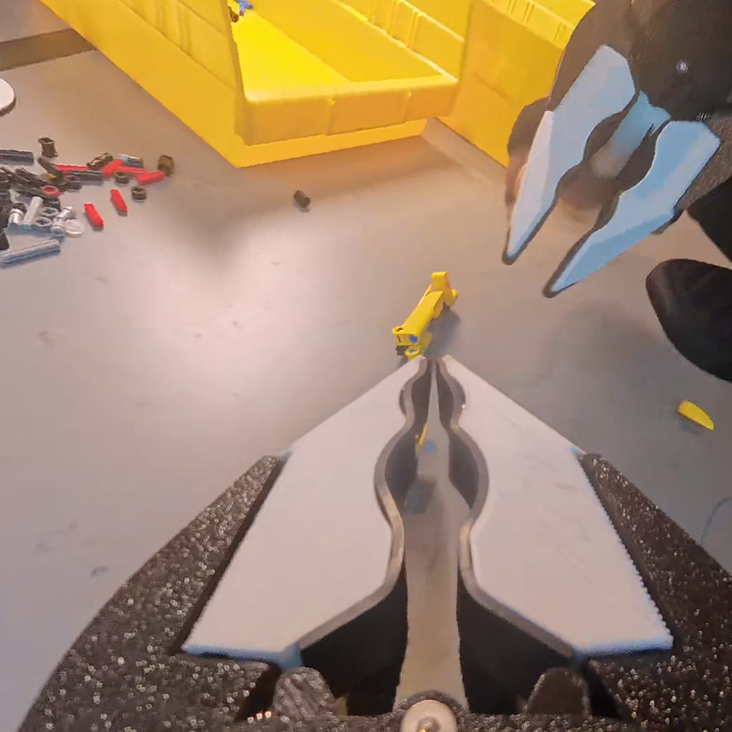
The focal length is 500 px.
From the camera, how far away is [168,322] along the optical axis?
10.19 inches

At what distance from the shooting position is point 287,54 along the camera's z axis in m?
0.50

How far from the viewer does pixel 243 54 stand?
0.48 m

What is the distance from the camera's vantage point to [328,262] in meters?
0.32

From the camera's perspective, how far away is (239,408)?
231 mm

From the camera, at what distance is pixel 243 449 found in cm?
21.7

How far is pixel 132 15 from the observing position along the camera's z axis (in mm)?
361

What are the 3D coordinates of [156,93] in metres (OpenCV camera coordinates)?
(-0.135, -0.180, 0.389)

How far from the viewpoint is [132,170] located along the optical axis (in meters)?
0.33

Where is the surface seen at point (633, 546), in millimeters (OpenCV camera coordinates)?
(42, 29, 70)

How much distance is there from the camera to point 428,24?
42.4cm

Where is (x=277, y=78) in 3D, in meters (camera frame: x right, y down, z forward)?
(-0.067, -0.234, 0.463)
